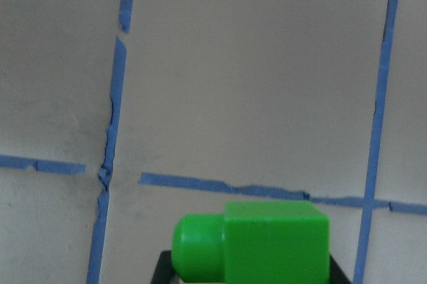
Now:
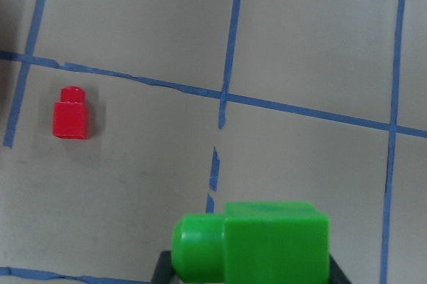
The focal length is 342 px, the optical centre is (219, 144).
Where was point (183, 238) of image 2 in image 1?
moved
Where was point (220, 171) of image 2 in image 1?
[135, 5]
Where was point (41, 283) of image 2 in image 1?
out of view
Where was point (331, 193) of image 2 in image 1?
[302, 40]
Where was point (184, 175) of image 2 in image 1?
[80, 11]
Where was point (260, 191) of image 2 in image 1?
[195, 35]
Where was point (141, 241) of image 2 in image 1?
[22, 103]
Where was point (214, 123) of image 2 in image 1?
out of view
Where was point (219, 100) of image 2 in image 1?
out of view
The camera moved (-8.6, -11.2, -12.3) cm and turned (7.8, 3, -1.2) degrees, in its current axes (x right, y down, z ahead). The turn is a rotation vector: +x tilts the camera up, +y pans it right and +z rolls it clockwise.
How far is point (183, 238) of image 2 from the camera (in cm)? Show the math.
In image 1: it moved, so can't triangulate
Estimated depth ≈ 13.8 cm
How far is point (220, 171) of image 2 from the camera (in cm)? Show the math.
In image 1: (135, 5)
Lens distortion: small
With the camera's turn undone = (135, 5) rotated by (-7.8, -3, 1.2) degrees = (122, 53)
Shift in y = 53 - 171 = -118 px
Pixels from centre = 53 - 144 = -91 px
Depth = (focal length · move down - pixels from centre · move ahead) / shift = (342 · (-11.2) - (-91) · (-12.3)) / (-118) = (-3830.4 - 1119.3) / (-118) = -4949.7 / (-118) = 41.9 cm
